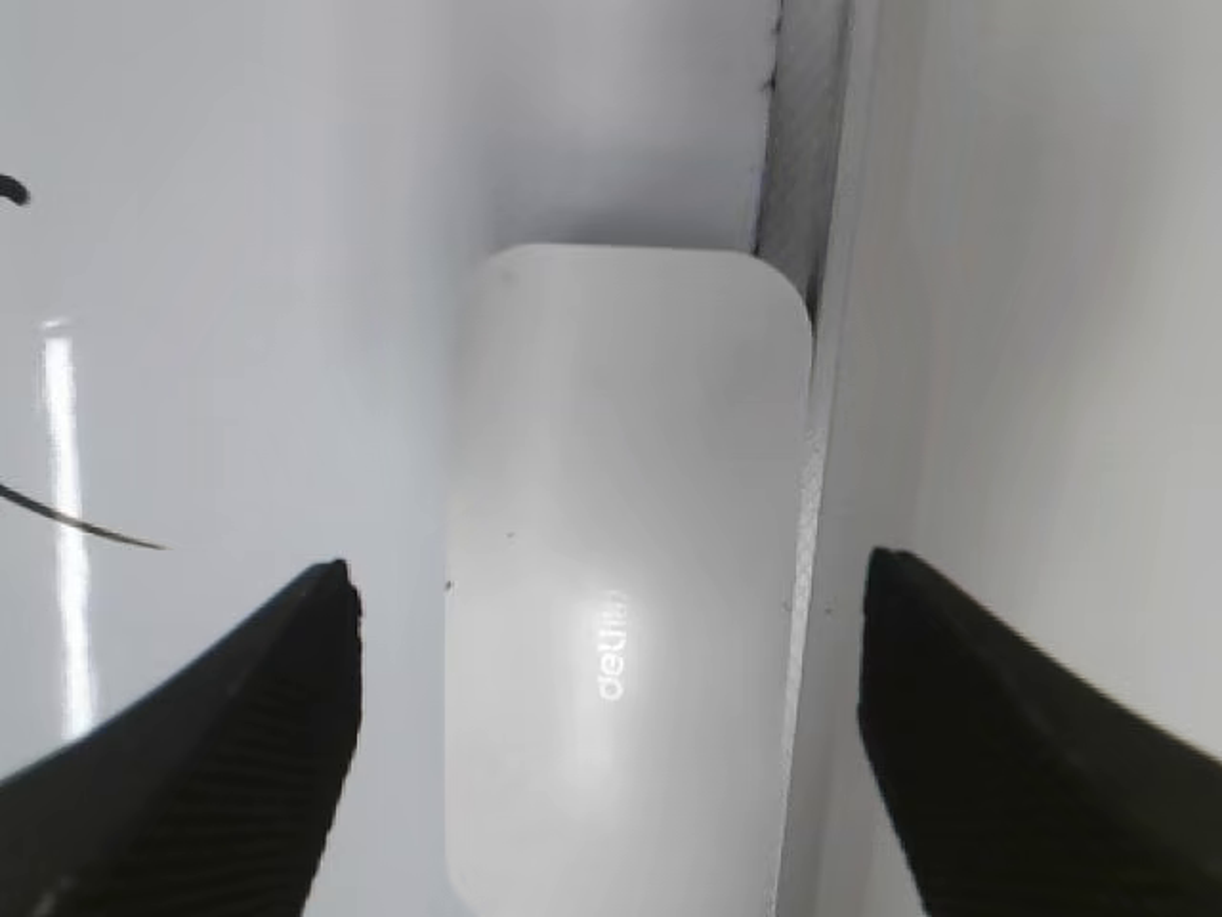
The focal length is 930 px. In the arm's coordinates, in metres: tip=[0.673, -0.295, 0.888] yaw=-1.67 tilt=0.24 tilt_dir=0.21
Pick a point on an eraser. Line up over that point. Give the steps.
Eraser: at (621, 383)
Spot straight below the gripper: (623, 498)
Offset right in the image ~ 0.000 m
Offset up in the image ~ 0.022 m
Image right, in the arm's axes = (cos(yaw), sin(yaw)) = (cos(-1.67), sin(-1.67)) = (-0.099, -0.995)
Image up, in the arm's axes = (-sin(yaw), cos(yaw)) = (0.995, -0.099)
Move = offset right * image right + offset up * image up = 0.000 * (-0.099, -0.995) + 0.022 * (0.995, -0.099) = (0.022, -0.002) m
Target = tip + move = (0.673, -0.295) + (0.022, -0.002) = (0.695, -0.297) m
Distance to move = sqrt(0.022**2 + (-0.002)**2) = 0.022 m
Lined up before moving (within 0.02 m)? 0.022 >= 0.02, so no
